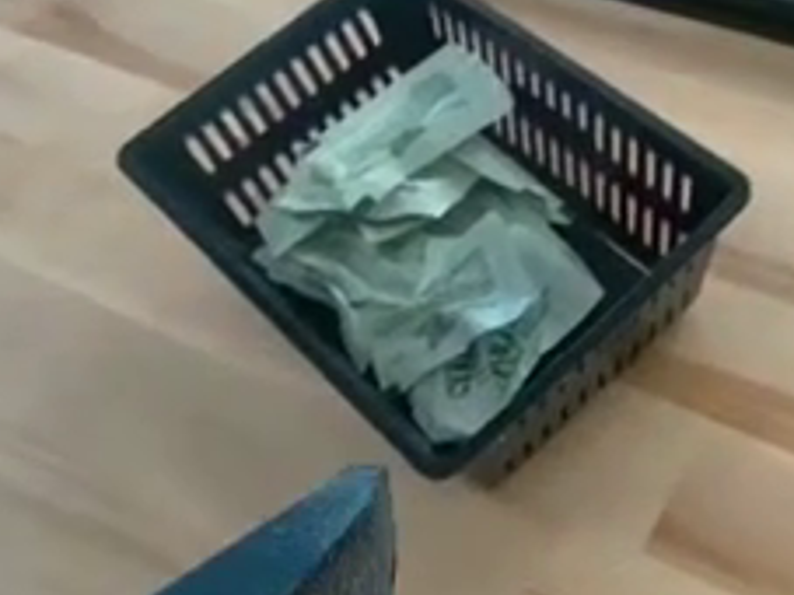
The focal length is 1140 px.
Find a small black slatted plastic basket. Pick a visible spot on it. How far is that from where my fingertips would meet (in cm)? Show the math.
Where the fingertips would meet: pixel (676, 507), depth ≈ 10.9 cm
Small black slatted plastic basket: pixel (652, 190), depth ≈ 32.5 cm
Forward = object depth − fingertip depth = 32.5 − 10.9 = 21.6 cm
Right of the fingertips ≈ 1.4 cm
Down from the fingertips ≈ -5.3 cm
Total distance = √(forward² + right² + down²) = √(21.6² + 1.4² + (-5.3)²) = 22.3 cm
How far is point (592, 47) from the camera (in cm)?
40.6
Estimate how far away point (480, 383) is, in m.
0.324
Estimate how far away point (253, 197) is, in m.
0.372
